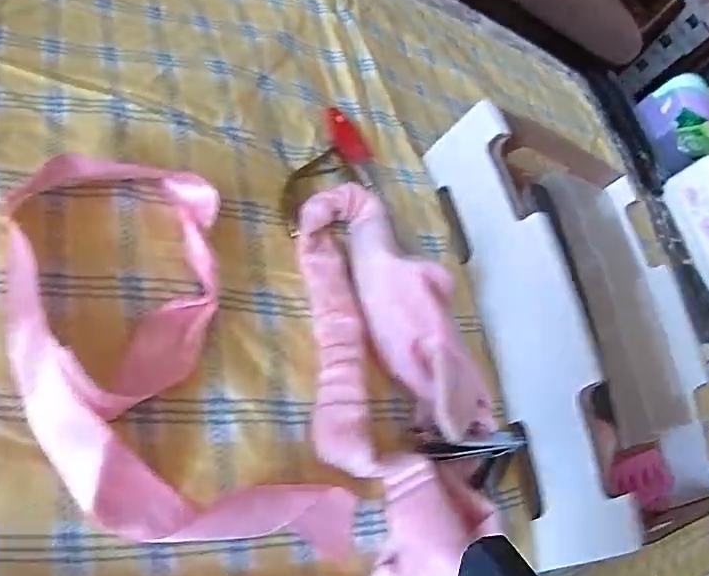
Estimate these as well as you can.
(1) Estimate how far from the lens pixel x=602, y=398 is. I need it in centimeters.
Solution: 33.6 cm
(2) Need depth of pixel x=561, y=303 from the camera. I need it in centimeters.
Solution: 29.6 cm
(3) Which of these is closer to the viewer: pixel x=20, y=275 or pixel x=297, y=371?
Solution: pixel x=20, y=275
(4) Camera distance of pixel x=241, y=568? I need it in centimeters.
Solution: 19.6 cm
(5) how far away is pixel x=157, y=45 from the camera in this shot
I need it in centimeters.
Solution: 29.8 cm
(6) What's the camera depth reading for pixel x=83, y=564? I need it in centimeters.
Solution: 16.4 cm
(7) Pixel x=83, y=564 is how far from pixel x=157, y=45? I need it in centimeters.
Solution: 25.5 cm
